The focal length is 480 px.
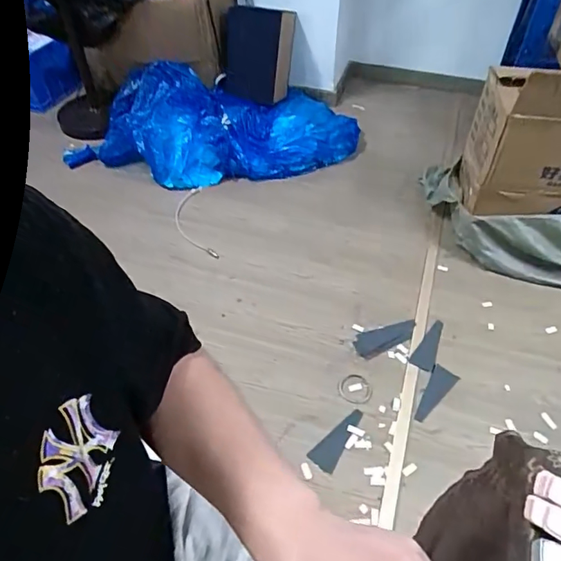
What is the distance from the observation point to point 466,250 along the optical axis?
1.59 meters

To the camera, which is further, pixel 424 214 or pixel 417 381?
pixel 424 214

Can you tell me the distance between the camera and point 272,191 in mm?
1874

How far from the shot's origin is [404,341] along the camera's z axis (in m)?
1.40

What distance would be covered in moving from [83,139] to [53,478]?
73.83 inches

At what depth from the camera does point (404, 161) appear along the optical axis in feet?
6.01

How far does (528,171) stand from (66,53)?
179.0 centimetres

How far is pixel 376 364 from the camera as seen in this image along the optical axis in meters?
1.36

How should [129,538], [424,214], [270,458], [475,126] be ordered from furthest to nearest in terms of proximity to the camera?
[424,214] > [475,126] > [129,538] > [270,458]

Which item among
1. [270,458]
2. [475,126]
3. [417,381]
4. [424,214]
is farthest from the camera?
[424,214]

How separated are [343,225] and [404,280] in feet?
1.22

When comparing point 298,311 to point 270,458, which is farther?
point 298,311

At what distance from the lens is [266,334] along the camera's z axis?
142.3cm

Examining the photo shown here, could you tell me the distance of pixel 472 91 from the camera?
215.3 cm

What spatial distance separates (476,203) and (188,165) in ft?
3.43

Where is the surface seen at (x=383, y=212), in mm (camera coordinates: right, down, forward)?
(383, -253, 1776)

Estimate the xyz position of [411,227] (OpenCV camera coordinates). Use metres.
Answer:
(0.472, -0.191, 1.717)

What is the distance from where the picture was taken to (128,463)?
1.581 ft

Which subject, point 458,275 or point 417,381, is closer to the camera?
point 417,381

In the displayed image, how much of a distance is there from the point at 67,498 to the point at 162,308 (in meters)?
0.27

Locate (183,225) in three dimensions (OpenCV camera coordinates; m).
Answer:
(-0.348, -0.198, 1.712)

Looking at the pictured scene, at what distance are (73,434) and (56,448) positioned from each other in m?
0.02

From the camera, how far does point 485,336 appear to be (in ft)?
4.63
